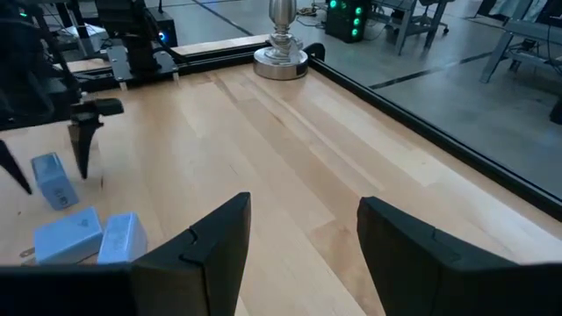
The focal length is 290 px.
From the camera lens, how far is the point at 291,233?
327mm

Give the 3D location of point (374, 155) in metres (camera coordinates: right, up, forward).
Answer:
(0.148, 0.000, 0.444)

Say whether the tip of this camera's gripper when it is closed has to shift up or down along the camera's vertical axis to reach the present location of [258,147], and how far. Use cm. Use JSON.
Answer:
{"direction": "up", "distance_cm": 3.1}

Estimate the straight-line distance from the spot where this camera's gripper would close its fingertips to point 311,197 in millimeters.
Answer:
267

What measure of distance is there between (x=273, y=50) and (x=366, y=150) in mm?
335

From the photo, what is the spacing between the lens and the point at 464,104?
2.36m

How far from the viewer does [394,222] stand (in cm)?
7.9

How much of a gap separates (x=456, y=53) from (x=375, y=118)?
3.58m

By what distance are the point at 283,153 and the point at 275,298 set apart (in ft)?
0.72

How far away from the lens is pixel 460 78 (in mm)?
2770

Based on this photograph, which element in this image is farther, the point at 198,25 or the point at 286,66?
the point at 198,25

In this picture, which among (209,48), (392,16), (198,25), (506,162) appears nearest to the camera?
(209,48)

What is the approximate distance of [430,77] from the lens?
108.95 inches

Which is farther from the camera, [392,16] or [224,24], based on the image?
[224,24]

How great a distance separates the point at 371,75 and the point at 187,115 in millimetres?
2556

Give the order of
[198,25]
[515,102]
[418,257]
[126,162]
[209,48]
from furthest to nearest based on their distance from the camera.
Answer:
1. [198,25]
2. [515,102]
3. [209,48]
4. [126,162]
5. [418,257]

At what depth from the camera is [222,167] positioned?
410 millimetres

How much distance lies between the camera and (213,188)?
379mm

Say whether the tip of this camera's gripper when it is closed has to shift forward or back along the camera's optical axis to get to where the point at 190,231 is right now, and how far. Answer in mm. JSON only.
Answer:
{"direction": "back", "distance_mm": 36}

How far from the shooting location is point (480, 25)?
4.26 meters

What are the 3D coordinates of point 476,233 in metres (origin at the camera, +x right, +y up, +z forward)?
(0.233, -0.091, 0.335)

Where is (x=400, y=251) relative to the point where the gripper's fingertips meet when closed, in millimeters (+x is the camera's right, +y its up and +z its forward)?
(21, -6, -35)

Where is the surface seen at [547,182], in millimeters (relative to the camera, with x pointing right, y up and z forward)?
(1571, -155, 1660)

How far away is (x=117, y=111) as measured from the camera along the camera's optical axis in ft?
1.22

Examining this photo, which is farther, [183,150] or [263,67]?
[263,67]

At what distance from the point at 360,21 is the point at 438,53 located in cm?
98.3

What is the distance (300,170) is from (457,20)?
5.34 meters
